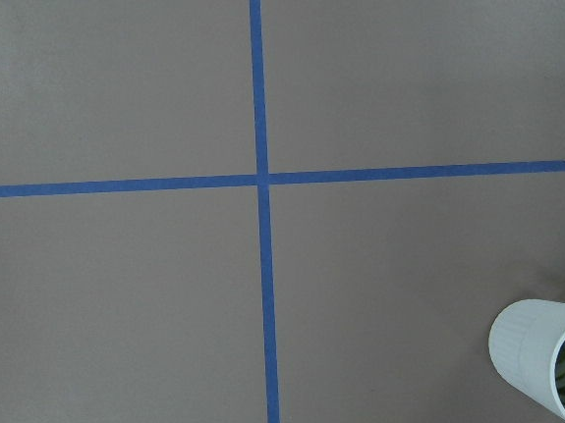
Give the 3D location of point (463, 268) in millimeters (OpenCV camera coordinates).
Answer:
(155, 49, 395)

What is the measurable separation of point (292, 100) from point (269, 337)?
206 millimetres

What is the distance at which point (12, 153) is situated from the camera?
15.54 inches

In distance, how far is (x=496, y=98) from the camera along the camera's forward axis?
1.333 ft

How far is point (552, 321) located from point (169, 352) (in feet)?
0.962

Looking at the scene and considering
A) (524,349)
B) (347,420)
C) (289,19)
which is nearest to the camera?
(524,349)

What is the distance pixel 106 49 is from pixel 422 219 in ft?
1.036

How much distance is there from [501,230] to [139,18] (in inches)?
14.58

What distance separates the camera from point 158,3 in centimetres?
40.7

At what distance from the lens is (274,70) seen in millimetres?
404

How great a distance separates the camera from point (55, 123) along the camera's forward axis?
397mm

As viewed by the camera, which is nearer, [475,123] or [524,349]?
[524,349]

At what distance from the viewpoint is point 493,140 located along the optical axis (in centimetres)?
40.3

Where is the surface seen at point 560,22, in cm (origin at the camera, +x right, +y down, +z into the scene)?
(25.2, -17.2, 41.3)

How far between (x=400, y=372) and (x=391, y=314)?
4.8cm

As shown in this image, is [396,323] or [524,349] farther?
[396,323]

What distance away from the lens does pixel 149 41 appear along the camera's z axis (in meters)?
0.404

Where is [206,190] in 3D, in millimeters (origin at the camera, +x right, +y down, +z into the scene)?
(-66, -18, 396)

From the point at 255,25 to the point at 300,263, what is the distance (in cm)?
21.6

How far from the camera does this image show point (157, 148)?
15.64 inches

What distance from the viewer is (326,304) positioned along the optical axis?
39.0 cm

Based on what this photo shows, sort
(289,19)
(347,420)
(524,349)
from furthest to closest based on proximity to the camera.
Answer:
(289,19) → (347,420) → (524,349)
